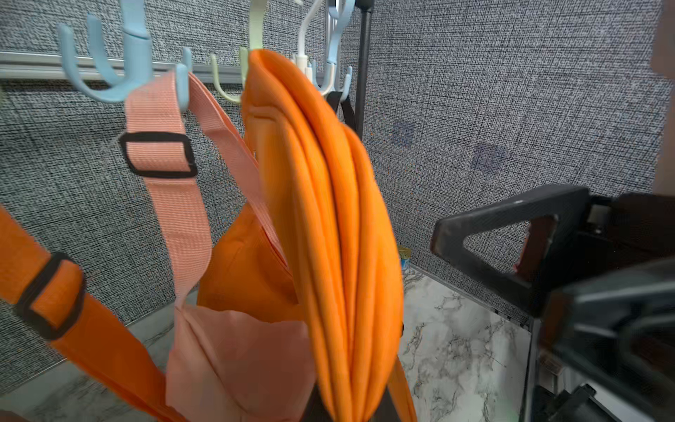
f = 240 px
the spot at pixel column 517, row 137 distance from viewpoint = 51 cm
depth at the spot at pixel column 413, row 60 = 58 cm
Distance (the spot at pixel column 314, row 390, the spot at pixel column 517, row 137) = 62 cm
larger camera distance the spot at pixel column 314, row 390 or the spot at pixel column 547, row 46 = The spot at pixel column 547, row 46
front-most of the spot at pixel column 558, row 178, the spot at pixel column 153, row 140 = The spot at pixel column 153, row 140
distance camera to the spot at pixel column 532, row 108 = 48 cm
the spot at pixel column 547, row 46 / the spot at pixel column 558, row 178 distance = 24 cm
